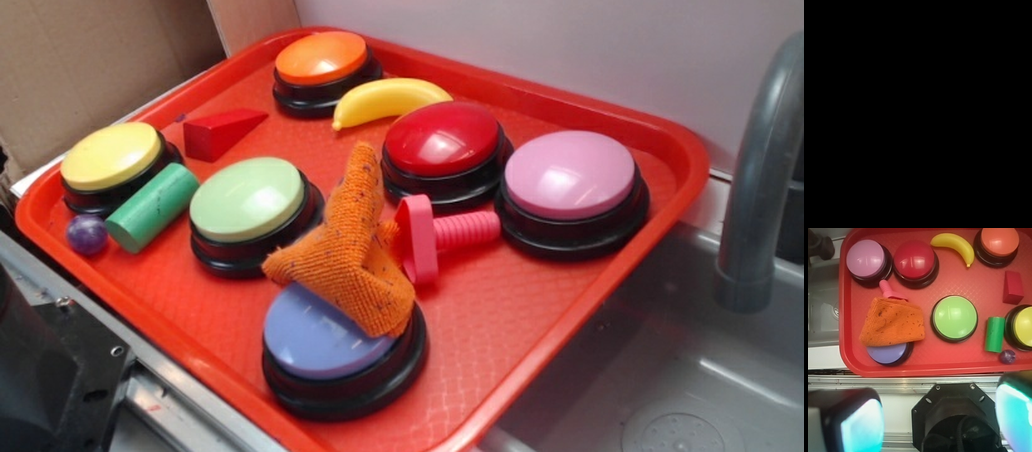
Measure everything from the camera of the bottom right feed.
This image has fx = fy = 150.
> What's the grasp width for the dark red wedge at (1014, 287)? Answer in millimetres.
34
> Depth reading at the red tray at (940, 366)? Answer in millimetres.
287
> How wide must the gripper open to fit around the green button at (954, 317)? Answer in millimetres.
82
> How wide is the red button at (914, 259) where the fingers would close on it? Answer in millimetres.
73
